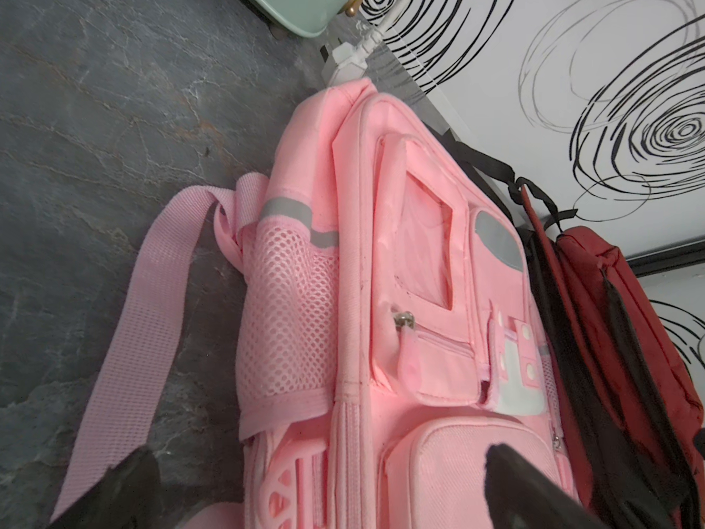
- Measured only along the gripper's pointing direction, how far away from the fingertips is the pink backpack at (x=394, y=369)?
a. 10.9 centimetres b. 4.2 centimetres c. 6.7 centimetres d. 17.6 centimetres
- c
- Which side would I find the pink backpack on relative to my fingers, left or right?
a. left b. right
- b
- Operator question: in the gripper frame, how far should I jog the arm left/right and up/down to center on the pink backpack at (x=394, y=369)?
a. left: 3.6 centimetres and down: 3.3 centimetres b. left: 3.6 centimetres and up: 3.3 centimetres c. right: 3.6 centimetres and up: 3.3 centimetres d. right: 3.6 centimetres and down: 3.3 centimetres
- d
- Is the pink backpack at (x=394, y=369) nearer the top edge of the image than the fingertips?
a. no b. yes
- b
